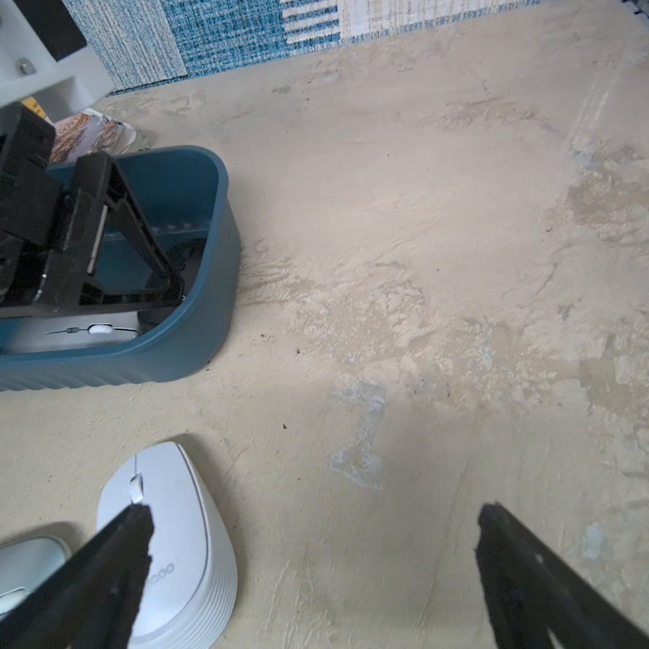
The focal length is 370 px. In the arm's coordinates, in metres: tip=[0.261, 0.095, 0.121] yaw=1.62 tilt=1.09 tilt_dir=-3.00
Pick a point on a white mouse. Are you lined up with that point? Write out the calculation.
White mouse: at (192, 580)
Going straight down, the gripper lands at: (353, 563)
Offset right in the picture ≈ -0.071 m
Offset up in the picture ≈ -0.007 m
Picture right, in the arm's axes = (cos(yaw), sin(yaw)) = (cos(1.62), sin(1.62)) = (-0.049, 0.999)
Picture up, in the arm's axes = (-sin(yaw), cos(yaw)) = (-0.999, -0.049)
Move = offset right * picture right + offset up * picture up = -0.071 * (-0.049, 0.999) + (-0.007) * (-0.999, -0.049) = (0.010, -0.071) m
Target = tip + move = (0.261, 0.095) + (0.010, -0.071) = (0.271, 0.024) m
Distance to move = sqrt(0.010^2 + (-0.071)^2) = 0.072 m
Lined up (within 0.02 m)? 0.072 >= 0.02, so no
